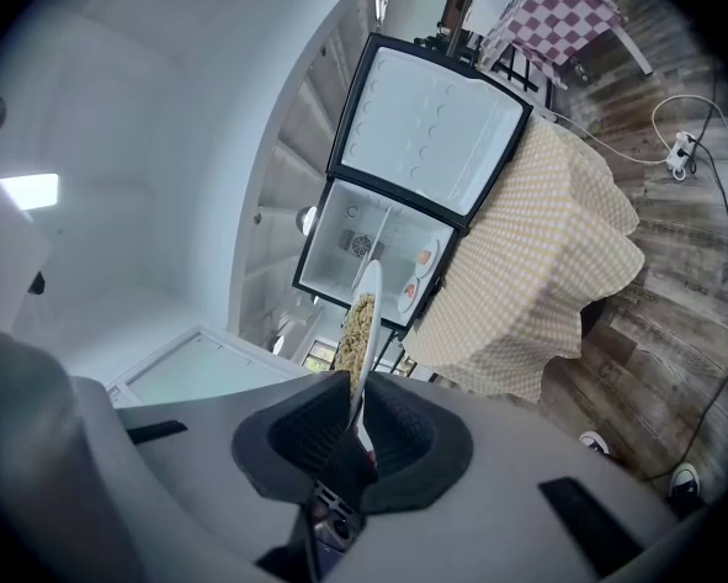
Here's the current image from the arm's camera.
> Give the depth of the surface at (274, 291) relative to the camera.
approximately 4.54 m
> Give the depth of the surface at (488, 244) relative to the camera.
approximately 0.43 m
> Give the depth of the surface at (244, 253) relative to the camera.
approximately 1.57 m
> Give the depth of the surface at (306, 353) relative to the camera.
approximately 4.88 m
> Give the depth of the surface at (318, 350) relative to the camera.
approximately 4.92 m
